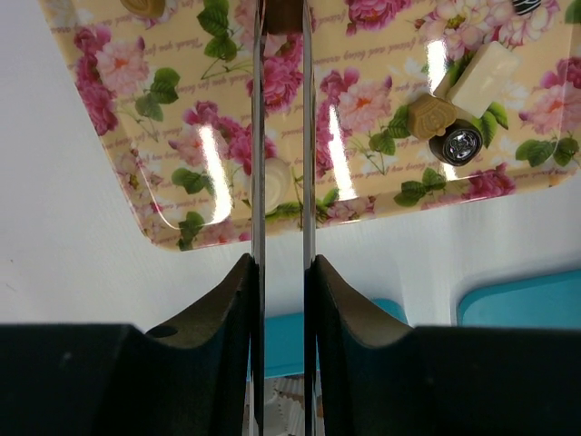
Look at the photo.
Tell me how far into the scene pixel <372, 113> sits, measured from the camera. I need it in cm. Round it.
22 cm

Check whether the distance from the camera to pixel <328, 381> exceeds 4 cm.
yes

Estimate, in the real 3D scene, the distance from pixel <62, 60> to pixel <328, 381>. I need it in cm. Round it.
24 cm

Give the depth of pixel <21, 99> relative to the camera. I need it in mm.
230 mm

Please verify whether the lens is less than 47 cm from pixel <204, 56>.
yes

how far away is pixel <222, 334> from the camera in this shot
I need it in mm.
70 mm

